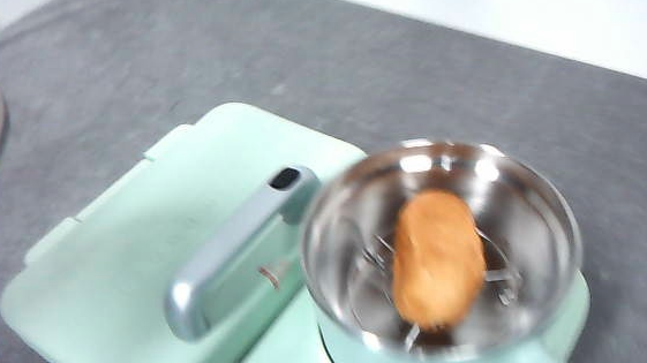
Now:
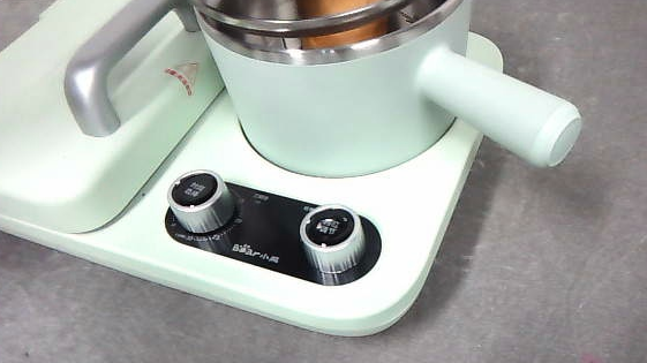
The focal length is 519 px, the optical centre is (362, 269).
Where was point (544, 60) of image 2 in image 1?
[631, 270]
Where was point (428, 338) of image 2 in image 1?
out of view
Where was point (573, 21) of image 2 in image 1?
out of view
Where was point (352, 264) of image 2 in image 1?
out of view
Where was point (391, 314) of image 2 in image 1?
out of view
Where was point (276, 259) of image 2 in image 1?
out of view
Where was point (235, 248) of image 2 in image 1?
out of view
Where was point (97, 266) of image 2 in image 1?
out of view
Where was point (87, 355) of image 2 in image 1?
out of view
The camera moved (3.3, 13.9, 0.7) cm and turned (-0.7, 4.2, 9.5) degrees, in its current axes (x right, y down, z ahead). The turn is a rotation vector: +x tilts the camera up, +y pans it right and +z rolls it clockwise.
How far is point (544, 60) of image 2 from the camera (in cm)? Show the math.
Same point in image 1: (631, 270)
Lens distortion: small
Corrected for the turn = (631, 270) rotated by (0.7, -4.2, -9.5) degrees = (581, 224)
Parallax in y = 224 - 60 = 164 px
Pixels from centre = 224 - 269 = -45 px
Depth = (focal length * move down - pixels from centre * move ahead) / parallax = (519 * 13.9 - (-45) * 0.7) / 164 = (7214.1 - (-31.5)) / 164 = 7245.6 / 164 = 44.2 cm
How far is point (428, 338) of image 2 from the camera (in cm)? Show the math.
Same point in image 1: out of view, so can't triangulate
Estimated depth: about 31.5 cm
